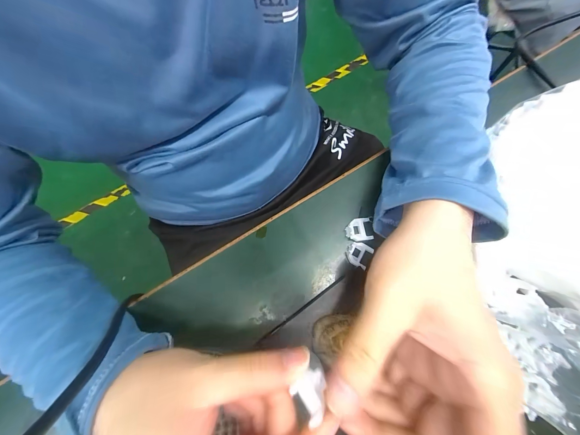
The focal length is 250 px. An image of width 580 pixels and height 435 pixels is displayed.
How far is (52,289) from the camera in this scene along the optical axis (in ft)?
0.667

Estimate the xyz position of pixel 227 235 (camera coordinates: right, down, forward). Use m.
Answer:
(-0.104, 0.030, 0.420)

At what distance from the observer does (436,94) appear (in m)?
0.213

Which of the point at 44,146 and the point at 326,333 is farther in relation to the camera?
the point at 44,146

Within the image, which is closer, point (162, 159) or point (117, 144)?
point (117, 144)

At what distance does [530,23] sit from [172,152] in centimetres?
95.7

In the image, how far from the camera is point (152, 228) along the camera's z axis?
440 mm

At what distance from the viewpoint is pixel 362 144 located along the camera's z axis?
1.605 feet

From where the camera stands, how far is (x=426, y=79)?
22.8cm

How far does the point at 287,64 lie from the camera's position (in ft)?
0.861

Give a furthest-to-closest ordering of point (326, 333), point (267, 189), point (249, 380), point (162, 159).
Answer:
1. point (267, 189)
2. point (162, 159)
3. point (326, 333)
4. point (249, 380)

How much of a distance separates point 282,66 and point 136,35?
0.135 metres

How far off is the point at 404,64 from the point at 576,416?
0.298 meters

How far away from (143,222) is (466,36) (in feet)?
3.784

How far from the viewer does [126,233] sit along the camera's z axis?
3.363ft

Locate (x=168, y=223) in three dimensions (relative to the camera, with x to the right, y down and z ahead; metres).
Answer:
(-0.209, 0.010, 0.428)

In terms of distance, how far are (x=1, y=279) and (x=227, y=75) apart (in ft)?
0.861

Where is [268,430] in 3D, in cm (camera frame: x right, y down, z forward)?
(-1.2, 11.7, 13.7)

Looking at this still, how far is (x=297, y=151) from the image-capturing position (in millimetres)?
391

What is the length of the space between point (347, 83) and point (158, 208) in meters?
1.434

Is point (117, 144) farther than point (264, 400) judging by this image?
Yes

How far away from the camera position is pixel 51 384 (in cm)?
14.7

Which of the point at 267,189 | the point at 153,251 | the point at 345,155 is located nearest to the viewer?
the point at 267,189
